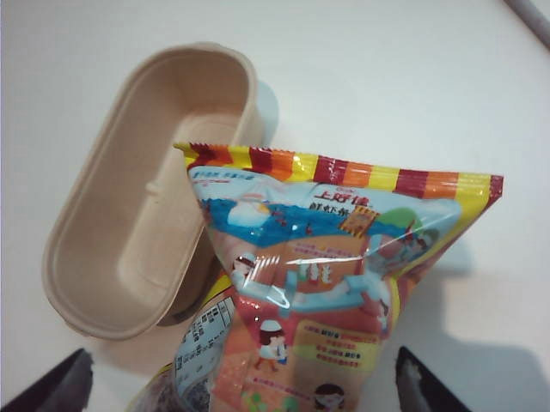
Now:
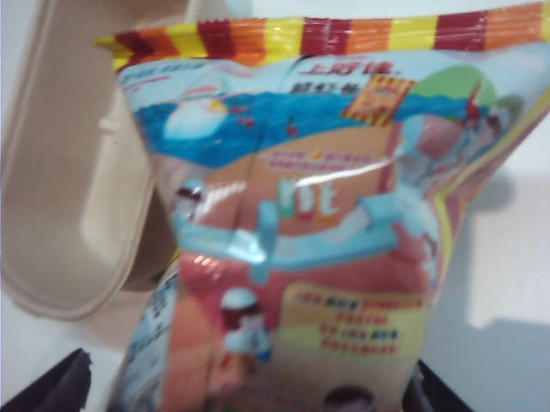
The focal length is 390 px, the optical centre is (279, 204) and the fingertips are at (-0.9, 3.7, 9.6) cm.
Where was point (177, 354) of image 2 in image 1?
[228, 356]
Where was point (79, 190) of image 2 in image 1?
[121, 236]
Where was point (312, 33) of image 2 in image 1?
[322, 166]
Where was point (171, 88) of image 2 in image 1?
[231, 190]
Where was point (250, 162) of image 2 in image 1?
[283, 247]
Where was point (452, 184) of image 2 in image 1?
[400, 272]
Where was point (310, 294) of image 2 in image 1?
[313, 327]
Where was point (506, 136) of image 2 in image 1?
[431, 248]
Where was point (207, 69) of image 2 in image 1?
[256, 182]
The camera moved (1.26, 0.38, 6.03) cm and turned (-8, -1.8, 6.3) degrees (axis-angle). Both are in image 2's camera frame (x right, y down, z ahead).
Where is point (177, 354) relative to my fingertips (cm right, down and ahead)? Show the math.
Same point in image 1: (228, 356)
Lens distortion: small
Without the rotation = (228, 356) rotated by (8, 1.8, -6.3) degrees = (256, 300)
Disparity in x = 256 - 177 = 79 px
Pixels from centre = 256 - 279 = -23 px
Depth = (focal length × move right - pixels from centre × move ahead) / disparity = (390 × 1.26 - (-23) × 6.03) / 79 = (491.4 - (-138.69)) / 79 = 630.09 / 79 = 8.0 cm
Right of the camera = (x - centre x) × depth / focal length = (177 - 279) × 8.0 / 390 = -2.1 cm
Down from the camera = (y - centre y) × depth / focal length = (354 - 204) × 8.0 / 390 = 3.1 cm
From the fingertips = (right, down, depth) - fingertips = (-2.1, 3.1, 8.0) - (-0.9, 3.7, 9.6) = (-1.2, -0.6, -1.6) cm
Would the fingertips close on that exact spot? maybe
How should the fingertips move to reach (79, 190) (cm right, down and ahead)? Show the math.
Same point in image 1: (121, 236)
Lens distortion: small
Without the rotation = (121, 236) rotated by (8, 1.8, -6.3) degrees = (137, 198)
Disparity in x = 137 - 79 = 58 px
Pixels from centre = 137 - 279 = -142 px
Depth = (focal length × move right - pixels from centre × move ahead) / disparity = (390 × 1.26 - (-142) × 6.03) / 58 = (491.4 - (-856.26)) / 58 = 1347.66 / 58 = 23.2 cm
Right of the camera = (x - centre x) × depth / focal length = (79 - 279) × 23.2 / 390 = -11.9 cm
Down from the camera = (y - centre y) × depth / focal length = (190 - 204) × 23.2 / 390 = -0.8 cm
From the fingertips = (right, down, depth) - fingertips = (-11.9, -0.8, 23.2) - (-0.9, 3.7, 9.6) = (-11.0, -4.5, 13.6) cm
Would the fingertips close on that exact spot? no
